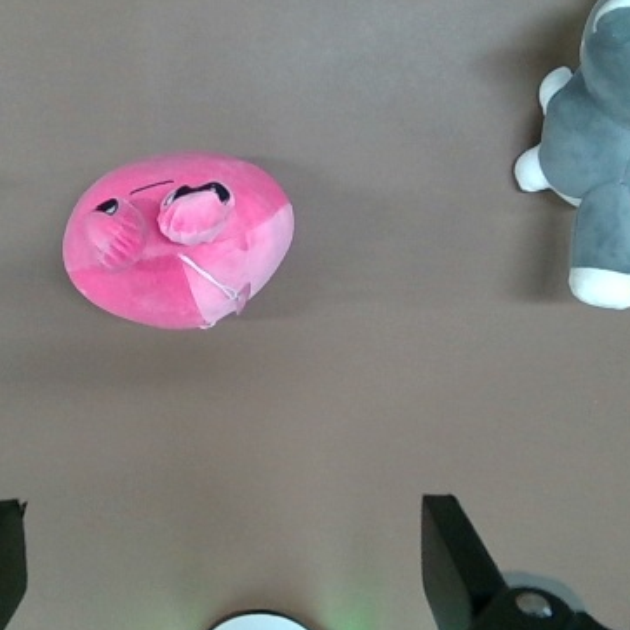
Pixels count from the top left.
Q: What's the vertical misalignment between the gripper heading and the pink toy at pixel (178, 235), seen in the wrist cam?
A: 4.5 cm up
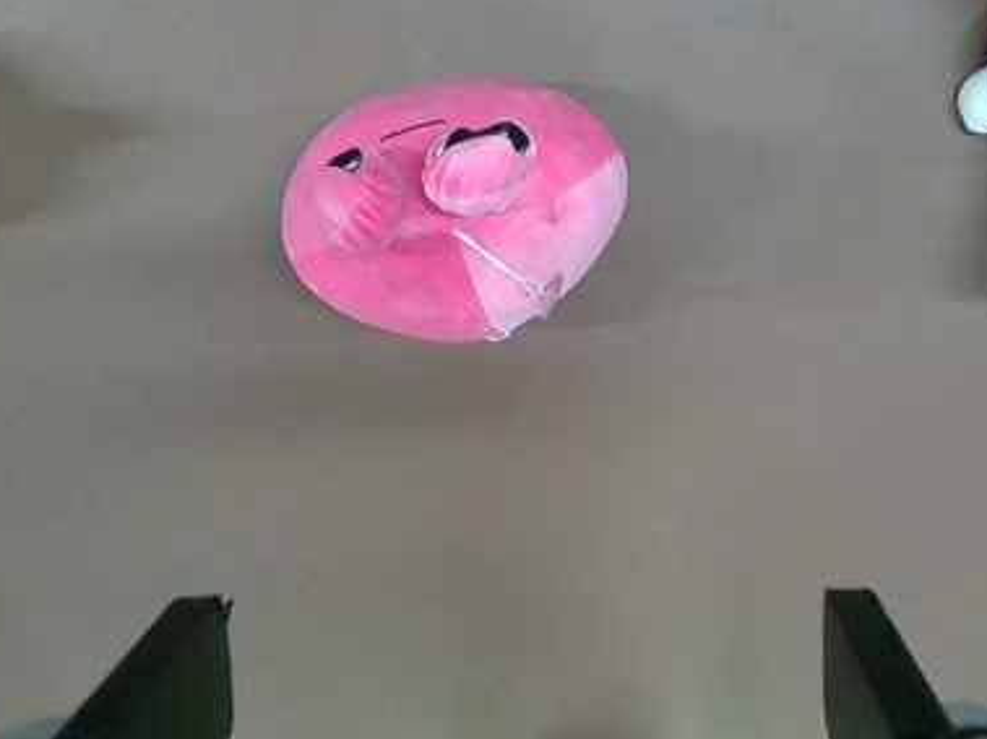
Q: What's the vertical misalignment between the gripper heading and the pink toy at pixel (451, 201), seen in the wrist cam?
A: 4.5 cm up
